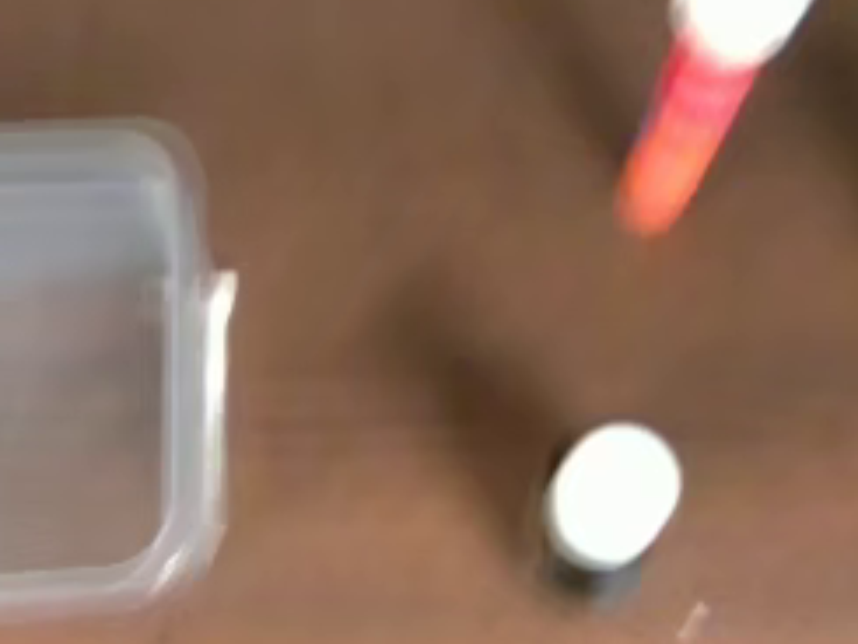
Q1. If this photo were flipped top-to-bottom, on which side of centre would the white cap @ x=618, y=484 be: left or right?
A1. Right.

Q2. If someone blew on the white cap @ x=618, y=484 from the side facing away from the middle of the photo, which way would it drift in the image, right or left?
A2. Left.

